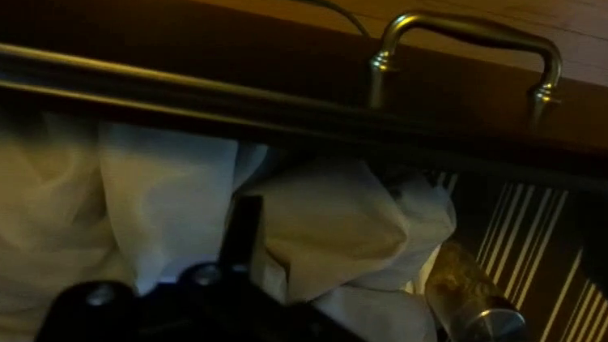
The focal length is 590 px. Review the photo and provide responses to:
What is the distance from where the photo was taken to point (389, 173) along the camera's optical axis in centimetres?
29.5

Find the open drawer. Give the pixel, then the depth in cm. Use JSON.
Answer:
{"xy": [111, 76], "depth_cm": 19.7}

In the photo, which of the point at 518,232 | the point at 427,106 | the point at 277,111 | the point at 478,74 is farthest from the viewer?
the point at 518,232

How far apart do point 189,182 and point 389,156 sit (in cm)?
8.0

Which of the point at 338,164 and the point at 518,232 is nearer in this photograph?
the point at 338,164

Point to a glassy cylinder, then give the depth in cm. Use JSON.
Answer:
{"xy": [476, 302], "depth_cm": 36.8}

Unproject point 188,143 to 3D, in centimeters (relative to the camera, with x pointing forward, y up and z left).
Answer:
(23.4, 1.1, 4.5)

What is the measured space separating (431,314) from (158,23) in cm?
24.9

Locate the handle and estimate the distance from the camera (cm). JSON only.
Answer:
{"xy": [472, 29], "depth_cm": 30.1}

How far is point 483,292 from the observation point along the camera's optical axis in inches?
14.69

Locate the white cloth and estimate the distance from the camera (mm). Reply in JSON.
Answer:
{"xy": [23, 214], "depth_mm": 234}

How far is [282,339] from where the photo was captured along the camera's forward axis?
9.0cm

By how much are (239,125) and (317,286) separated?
10.4cm

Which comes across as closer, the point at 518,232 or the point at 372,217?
the point at 372,217

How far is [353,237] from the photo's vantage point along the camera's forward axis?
27.8 centimetres

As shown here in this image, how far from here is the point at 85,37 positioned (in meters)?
0.222

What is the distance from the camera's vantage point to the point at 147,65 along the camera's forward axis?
20.7 cm

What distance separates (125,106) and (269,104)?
0.159 ft

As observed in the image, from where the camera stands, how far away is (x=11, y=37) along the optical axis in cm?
20.0

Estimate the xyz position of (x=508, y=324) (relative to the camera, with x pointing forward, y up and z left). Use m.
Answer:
(0.358, -0.092, -0.123)

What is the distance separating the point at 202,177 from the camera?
0.238 meters
